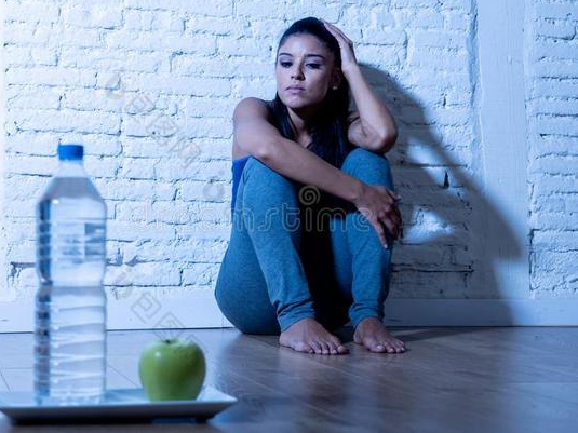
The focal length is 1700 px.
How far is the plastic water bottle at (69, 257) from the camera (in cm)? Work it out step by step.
Edge pixels: (69, 144), (69, 402)
Real size: about 39.3 cm
Size in the image = 402 - 144 = 258 px
Depth = focal length * real size / size in the image = 1700 * 39.3 / 258 = 259.0 cm
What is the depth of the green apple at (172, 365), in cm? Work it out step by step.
Edge pixels: (138, 369), (206, 369)
Real size: about 9.9 cm
Size in the image = 206 - 138 = 68 px
Depth = focal length * real size / size in the image = 1700 * 9.9 / 68 = 247.5 cm
